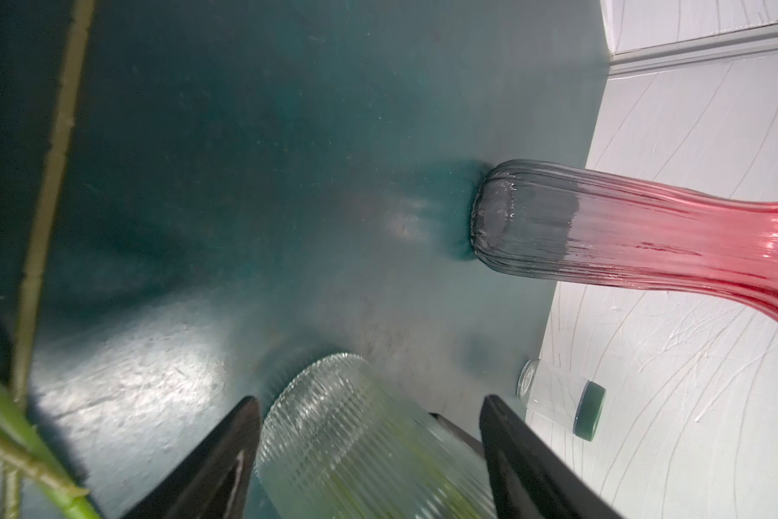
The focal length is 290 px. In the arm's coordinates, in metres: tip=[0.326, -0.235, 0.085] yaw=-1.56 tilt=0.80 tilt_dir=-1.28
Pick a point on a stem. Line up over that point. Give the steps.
Stem: pixel (26, 321)
Going straight down, the gripper lands at: (264, 329)
Gap right in the image ≈ -0.073 m
Gap up in the image ≈ 0.032 m
Image right, in the arm's axes = (cos(yaw), sin(yaw)) = (cos(-1.56), sin(-1.56)) = (0.011, -1.000)
Image up, in the arm's axes = (-sin(yaw), cos(yaw)) = (1.000, 0.011)
Move = gap right * image right + gap up * image up = -0.073 * (0.011, -1.000) + 0.032 * (1.000, 0.011) = (0.031, 0.073) m
New position = tip + move = (0.326, -0.235) + (0.031, 0.073) = (0.357, -0.162) m
Length of the move = sqrt(0.031^2 + 0.073^2) = 0.079 m
Already lined up (within 0.02 m)? 0.079 >= 0.02, so no
